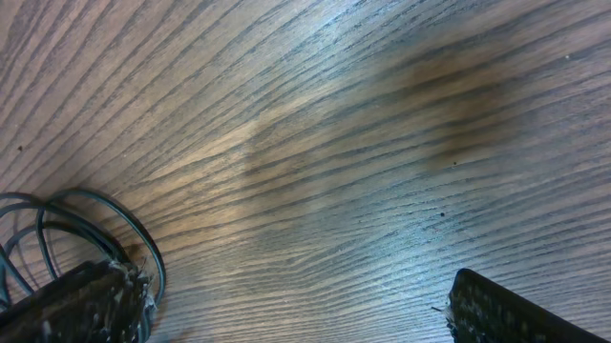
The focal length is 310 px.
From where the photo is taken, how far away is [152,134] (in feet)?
0.522

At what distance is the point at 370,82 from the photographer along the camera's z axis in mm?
120

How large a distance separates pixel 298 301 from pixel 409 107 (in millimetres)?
120

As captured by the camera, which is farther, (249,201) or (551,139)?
(249,201)

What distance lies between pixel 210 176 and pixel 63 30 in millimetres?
101

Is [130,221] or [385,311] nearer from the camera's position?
[385,311]

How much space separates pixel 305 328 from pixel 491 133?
142 mm

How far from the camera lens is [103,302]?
76 mm

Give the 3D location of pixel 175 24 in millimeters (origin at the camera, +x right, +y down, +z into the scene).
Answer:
(-55, -64, 134)

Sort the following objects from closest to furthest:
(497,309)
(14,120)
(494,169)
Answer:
(497,309) < (494,169) < (14,120)

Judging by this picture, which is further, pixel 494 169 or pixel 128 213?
pixel 128 213

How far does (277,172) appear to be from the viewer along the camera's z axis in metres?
0.147

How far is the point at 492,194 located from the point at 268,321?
0.464ft

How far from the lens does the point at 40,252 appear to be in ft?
0.752

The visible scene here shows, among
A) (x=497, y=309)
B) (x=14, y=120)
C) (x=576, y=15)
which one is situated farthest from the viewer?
(x=14, y=120)

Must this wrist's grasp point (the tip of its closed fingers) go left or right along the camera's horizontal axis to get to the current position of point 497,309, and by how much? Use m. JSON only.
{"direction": "right", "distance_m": 0.047}

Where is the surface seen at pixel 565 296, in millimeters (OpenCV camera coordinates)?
(111, 54, 130)

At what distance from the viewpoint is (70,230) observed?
20.7 cm

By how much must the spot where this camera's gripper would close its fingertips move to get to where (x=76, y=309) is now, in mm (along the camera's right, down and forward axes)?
(-49, -4, -27)

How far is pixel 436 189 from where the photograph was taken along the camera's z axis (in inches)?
5.04

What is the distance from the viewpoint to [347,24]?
115 mm

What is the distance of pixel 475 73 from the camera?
10.9cm

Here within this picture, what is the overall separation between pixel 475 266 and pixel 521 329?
0.252 ft

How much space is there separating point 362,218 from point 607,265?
9.6 centimetres

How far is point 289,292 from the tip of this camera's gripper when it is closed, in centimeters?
8.5

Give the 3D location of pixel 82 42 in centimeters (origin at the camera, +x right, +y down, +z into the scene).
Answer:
(-10.8, -6.3, 15.1)

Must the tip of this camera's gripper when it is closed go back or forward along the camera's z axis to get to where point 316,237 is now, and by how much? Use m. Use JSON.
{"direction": "forward", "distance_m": 0.059}
